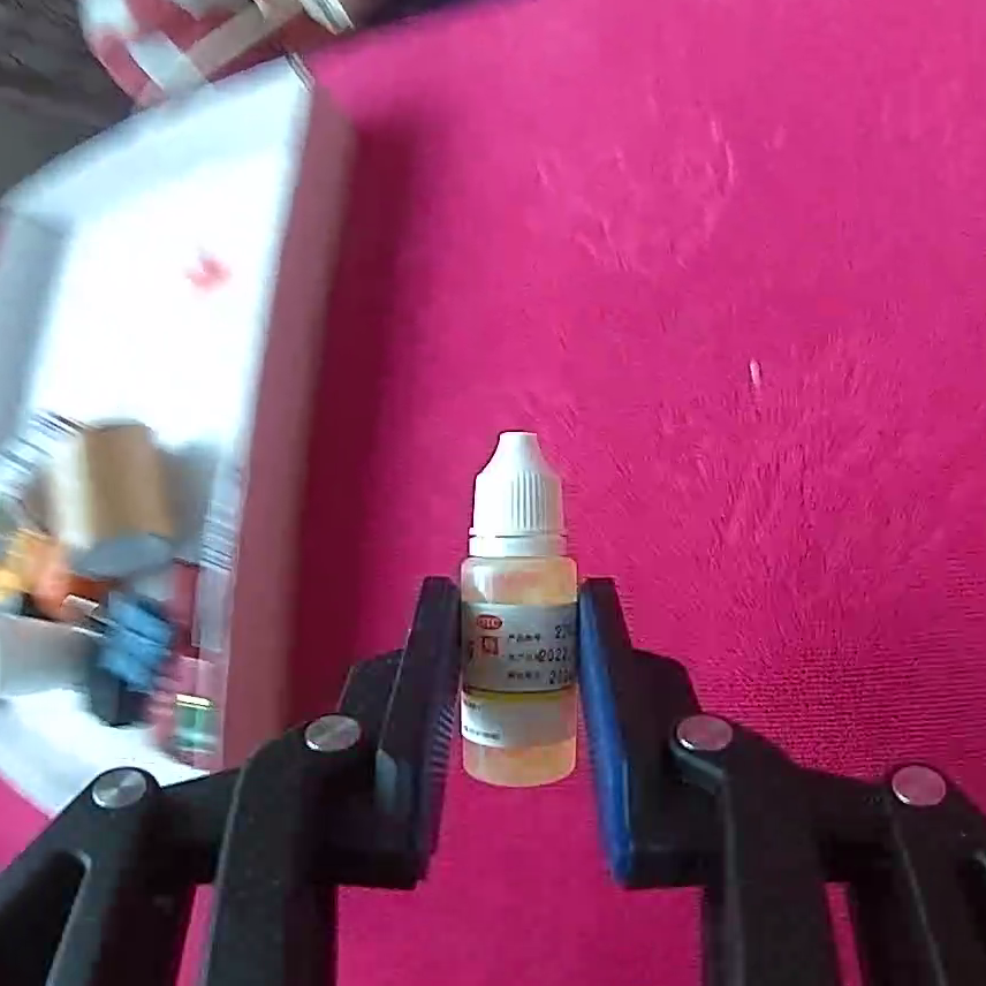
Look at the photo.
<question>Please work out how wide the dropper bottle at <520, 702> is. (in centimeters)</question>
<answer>1.8 cm, roughly.</answer>
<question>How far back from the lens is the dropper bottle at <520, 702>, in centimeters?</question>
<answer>Close to 11.0 cm.</answer>
